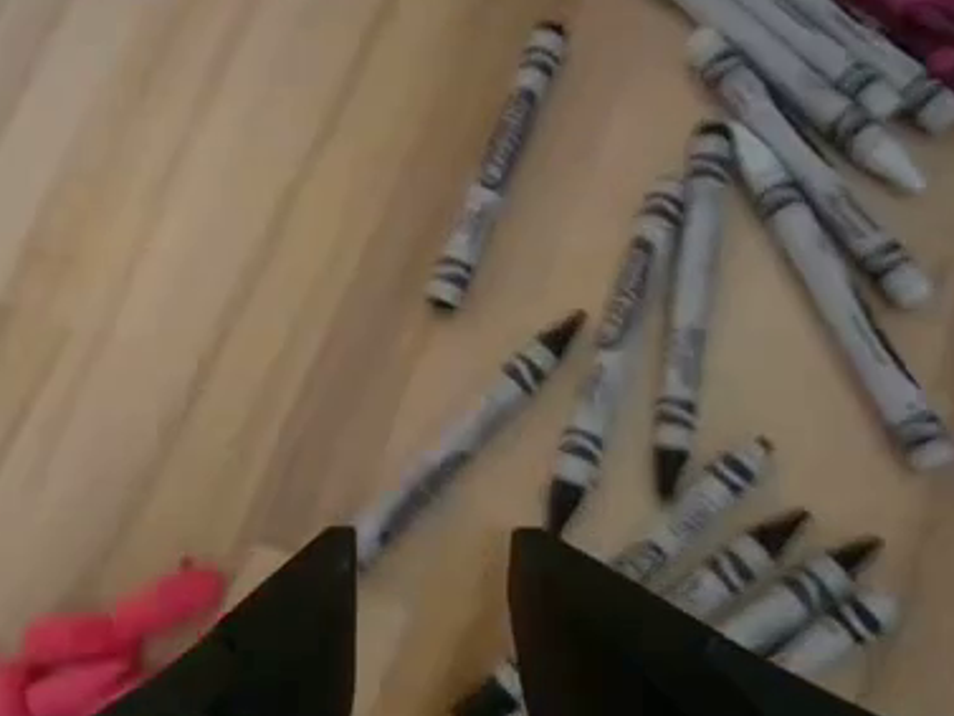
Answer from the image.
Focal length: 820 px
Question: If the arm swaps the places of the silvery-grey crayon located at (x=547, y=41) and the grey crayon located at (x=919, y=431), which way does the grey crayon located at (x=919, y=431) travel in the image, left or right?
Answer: left

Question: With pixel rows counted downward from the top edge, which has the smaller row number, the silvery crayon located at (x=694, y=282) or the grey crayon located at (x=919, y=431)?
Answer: the silvery crayon

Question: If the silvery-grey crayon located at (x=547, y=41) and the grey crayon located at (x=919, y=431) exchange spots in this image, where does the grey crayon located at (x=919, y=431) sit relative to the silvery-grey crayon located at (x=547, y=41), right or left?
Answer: left

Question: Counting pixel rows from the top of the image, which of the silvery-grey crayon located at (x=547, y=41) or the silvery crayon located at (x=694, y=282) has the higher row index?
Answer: the silvery crayon

